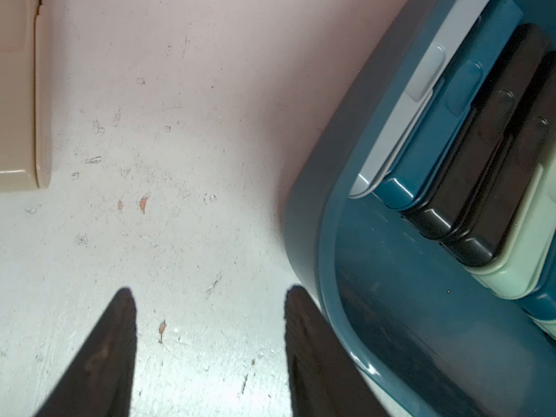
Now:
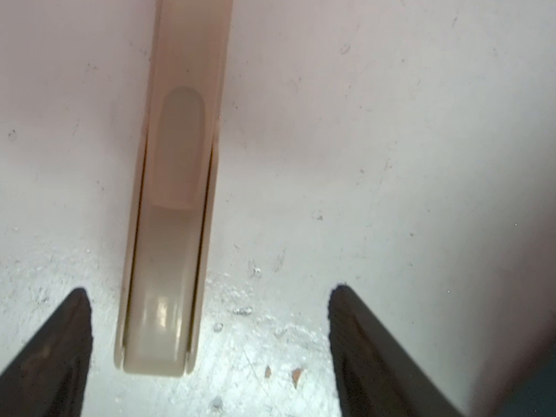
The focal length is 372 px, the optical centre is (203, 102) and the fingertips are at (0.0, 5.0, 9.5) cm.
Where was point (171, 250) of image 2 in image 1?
[11, 84]
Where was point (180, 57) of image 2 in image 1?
out of view
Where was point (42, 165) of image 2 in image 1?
out of view
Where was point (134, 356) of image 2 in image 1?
out of view
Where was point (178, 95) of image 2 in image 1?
out of view
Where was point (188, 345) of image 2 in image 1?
[35, 159]
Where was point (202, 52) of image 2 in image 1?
out of view
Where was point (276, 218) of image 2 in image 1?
[109, 86]
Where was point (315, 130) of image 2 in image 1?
[130, 20]
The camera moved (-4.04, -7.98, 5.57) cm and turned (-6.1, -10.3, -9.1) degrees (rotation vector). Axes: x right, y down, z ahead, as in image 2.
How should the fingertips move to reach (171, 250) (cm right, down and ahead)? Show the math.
Match in image 1: (11, 84)
Lens distortion: small
Corrected for the turn = (11, 84) rotated by (6.1, 10.3, 9.1) degrees = (95, 23)
Disparity in y = 23 - 250 = -227 px
Pixels from centre = 23 - 102 = -79 px
Depth = (focal length · move down - pixels from centre · move ahead) / disparity = (372 · (-7.98) - (-79) · 5.57) / (-227) = (-2968.56 - (-440.03)) / (-227) = -2528.53 / (-227) = 11.1 cm
Right of the camera ≈ -0.9 cm
Down from the camera ≈ 4.1 cm
From the fingertips = (right, down, depth) - fingertips = (-0.9, 4.1, 11.1) - (0.0, 5.0, 9.5) = (-0.9, -0.9, 1.6) cm
Between the fingers? no
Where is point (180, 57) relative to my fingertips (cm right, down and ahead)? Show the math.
Match in image 1: out of view, so can't triangulate
Depth by eye ≈ 11.5 cm
Right of the camera = (x - centre x) · depth / focal length = (180 - 203) · 11.5 / 372 = -0.7 cm
Down from the camera = (y - centre y) · depth / focal length = (57 - 102) · 11.5 / 372 = -1.4 cm
From the fingertips = (right, down, depth) - fingertips = (-0.7, -1.4, 11.5) - (0.0, 5.0, 9.5) = (-0.7, -6.4, 2.0) cm
Between the fingers? no
